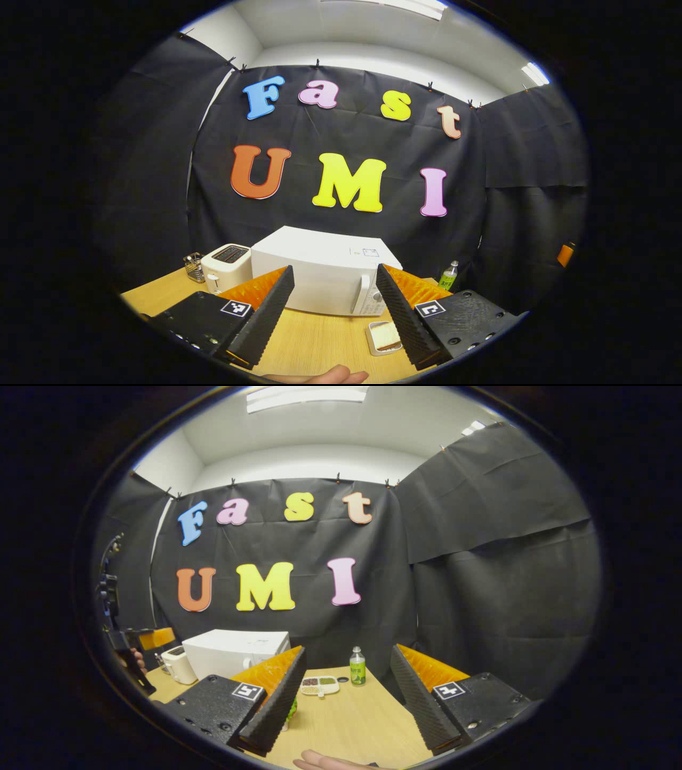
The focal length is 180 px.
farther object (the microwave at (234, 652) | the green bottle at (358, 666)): the green bottle
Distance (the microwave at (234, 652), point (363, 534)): 101 cm
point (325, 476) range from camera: 112 cm
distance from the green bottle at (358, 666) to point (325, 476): 143 cm
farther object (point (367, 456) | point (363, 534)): point (367, 456)
